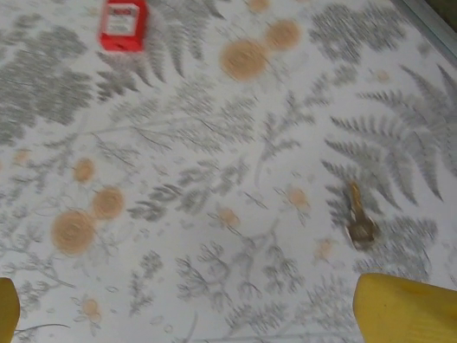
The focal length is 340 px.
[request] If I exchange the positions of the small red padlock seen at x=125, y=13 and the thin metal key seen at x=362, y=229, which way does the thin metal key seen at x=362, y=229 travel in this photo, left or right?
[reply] left
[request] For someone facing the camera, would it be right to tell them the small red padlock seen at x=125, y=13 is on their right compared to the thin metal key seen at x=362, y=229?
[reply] yes
